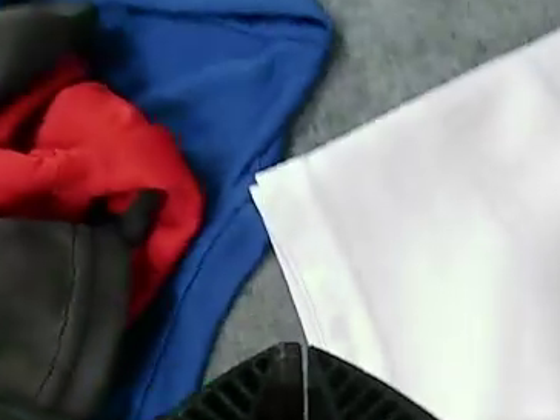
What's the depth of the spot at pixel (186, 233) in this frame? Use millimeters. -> The camera is 256 millimeters from the spot at pixel (186, 233).
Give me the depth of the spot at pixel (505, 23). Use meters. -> Depth: 0.243 meters.
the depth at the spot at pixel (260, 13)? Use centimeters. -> That's 26.6 centimeters.
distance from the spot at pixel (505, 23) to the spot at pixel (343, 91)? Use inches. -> roughly 2.4 inches
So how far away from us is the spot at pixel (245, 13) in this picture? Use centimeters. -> Roughly 26.9 centimeters.
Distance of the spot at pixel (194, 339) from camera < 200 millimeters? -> no
